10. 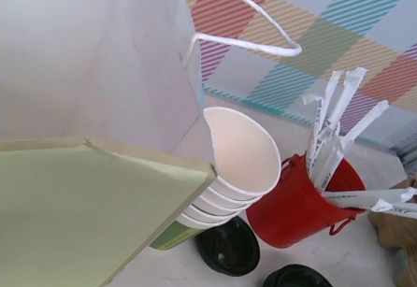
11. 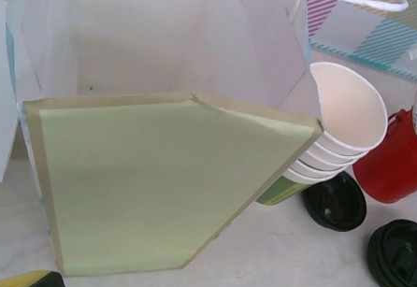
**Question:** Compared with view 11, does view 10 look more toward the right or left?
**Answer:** right

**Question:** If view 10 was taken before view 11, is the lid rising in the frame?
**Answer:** yes

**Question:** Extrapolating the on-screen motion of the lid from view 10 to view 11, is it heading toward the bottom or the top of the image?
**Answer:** the top

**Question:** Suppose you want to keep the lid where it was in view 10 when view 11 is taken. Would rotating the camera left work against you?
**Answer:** yes

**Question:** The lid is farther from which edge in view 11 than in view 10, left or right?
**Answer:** left

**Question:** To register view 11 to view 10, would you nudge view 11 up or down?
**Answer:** down

